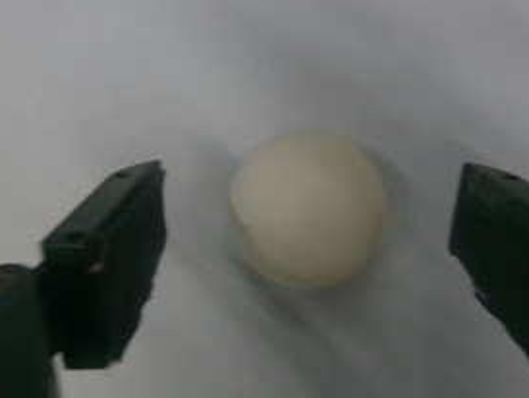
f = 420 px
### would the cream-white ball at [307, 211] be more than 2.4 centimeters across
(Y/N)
Y

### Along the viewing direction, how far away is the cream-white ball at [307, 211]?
9.4 centimeters

